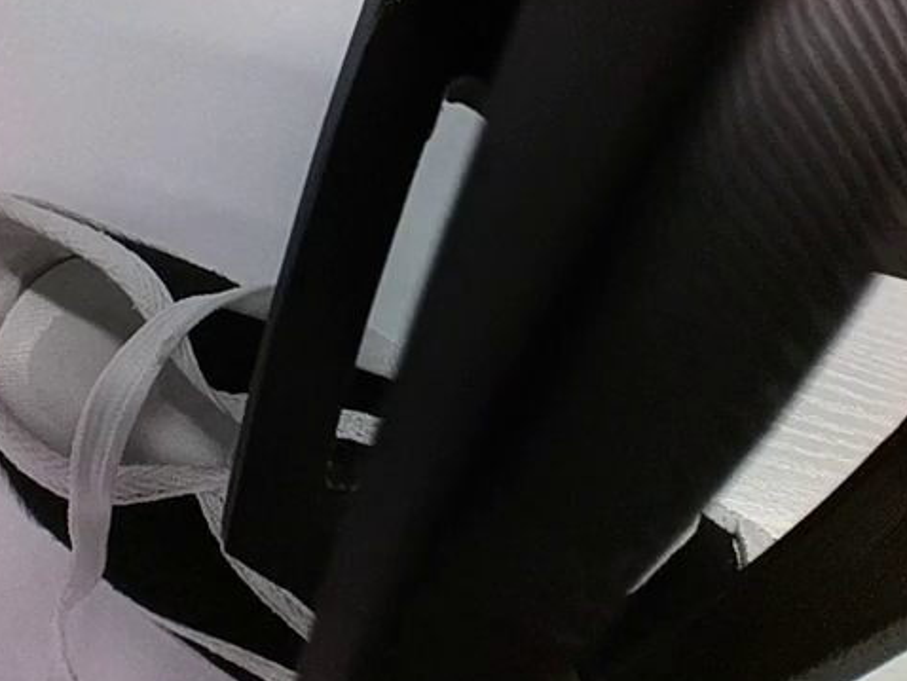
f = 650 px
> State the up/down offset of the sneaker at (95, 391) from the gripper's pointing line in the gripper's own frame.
up 2.8 cm
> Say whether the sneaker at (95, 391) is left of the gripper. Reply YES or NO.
YES
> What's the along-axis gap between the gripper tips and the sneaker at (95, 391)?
1.5 cm
